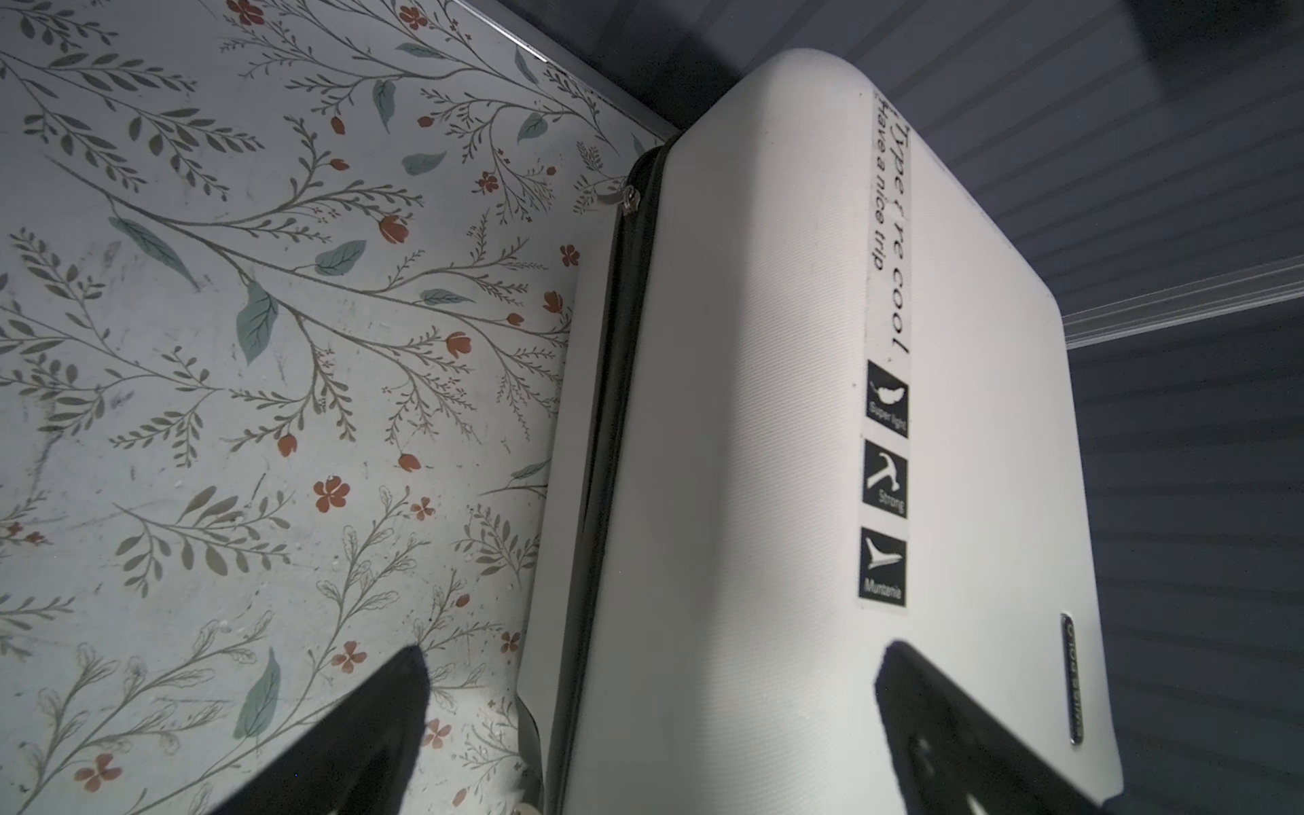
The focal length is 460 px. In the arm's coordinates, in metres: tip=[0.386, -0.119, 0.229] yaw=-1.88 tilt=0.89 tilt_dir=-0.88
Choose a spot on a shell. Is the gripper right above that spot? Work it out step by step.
Shell: at (761, 352)
Going straight down, the gripper lands at: (445, 584)
Error right in the image: about 0.051 m
Error up in the image: about 0.079 m
Image right, in the arm's axes = (cos(yaw), sin(yaw)) = (cos(-1.88), sin(-1.88)) = (-0.304, -0.953)
Image up, in the arm's axes = (-sin(yaw), cos(yaw)) = (0.953, -0.304)
Move = error right * image right + error up * image up = 0.051 * (-0.304, -0.953) + 0.079 * (0.953, -0.304) = (0.060, -0.073) m
Target = tip + move = (0.386, -0.119) + (0.060, -0.073) = (0.446, -0.192) m
Distance to move = sqrt(0.060^2 + (-0.073)^2) = 0.094 m
Lined up (within 0.02 m)? 0.094 >= 0.02, so no
